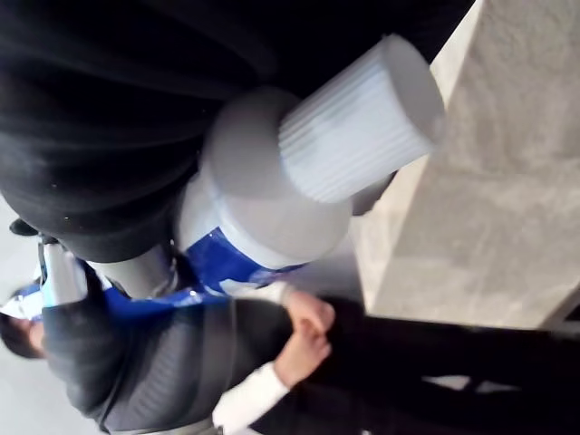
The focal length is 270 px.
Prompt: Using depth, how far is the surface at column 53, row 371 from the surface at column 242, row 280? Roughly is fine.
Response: roughly 4 in

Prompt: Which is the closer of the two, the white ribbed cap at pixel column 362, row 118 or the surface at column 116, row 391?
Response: the white ribbed cap at pixel column 362, row 118

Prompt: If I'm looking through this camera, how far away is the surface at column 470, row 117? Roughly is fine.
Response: roughly 6 in

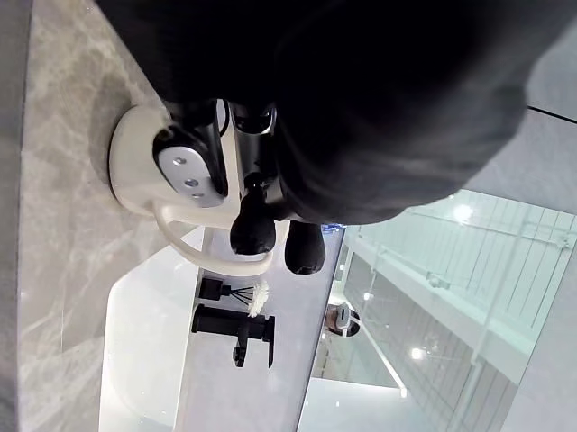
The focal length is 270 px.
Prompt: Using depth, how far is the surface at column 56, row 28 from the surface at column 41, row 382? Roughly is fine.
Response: roughly 7 in

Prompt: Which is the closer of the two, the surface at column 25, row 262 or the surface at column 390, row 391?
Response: the surface at column 25, row 262

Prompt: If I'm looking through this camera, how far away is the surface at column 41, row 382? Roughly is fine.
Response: roughly 6 in

